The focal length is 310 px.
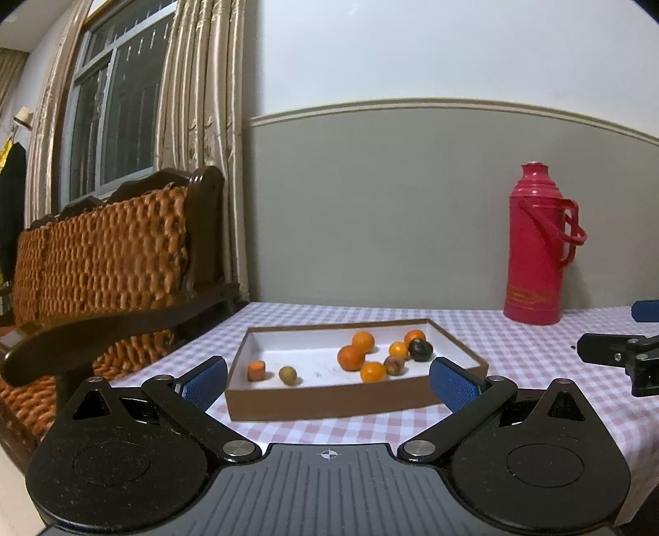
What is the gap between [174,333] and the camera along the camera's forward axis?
69.2cm

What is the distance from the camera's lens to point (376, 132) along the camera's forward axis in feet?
2.458

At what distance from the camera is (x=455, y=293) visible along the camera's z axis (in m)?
0.773

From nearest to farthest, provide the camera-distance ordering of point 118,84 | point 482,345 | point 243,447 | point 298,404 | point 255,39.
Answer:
point 243,447
point 298,404
point 482,345
point 255,39
point 118,84

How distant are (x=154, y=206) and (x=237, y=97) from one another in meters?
0.409

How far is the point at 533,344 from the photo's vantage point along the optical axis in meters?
0.487

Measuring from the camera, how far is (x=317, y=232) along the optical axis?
0.844m

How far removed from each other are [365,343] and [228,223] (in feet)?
1.839

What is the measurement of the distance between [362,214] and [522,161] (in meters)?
0.471

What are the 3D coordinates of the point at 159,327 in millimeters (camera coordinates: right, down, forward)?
(-335, 87, 538)

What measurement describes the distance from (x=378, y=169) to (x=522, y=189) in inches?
14.70

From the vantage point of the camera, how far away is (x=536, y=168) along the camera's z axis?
557 millimetres

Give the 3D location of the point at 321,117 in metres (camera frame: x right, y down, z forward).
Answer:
(-0.021, -0.468, 0.778)

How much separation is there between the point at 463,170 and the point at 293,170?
46.7 centimetres

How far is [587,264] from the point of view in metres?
0.645

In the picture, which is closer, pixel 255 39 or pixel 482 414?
pixel 482 414

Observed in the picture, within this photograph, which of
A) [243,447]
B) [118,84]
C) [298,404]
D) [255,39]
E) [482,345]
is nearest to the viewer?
[243,447]

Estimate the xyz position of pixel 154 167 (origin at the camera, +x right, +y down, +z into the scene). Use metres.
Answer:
(-0.584, -0.387, 0.856)

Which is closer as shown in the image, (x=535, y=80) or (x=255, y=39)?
(x=535, y=80)

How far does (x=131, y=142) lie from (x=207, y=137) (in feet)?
2.472

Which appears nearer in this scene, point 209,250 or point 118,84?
point 209,250

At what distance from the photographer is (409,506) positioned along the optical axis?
4.3 cm

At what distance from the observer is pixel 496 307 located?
2.450ft
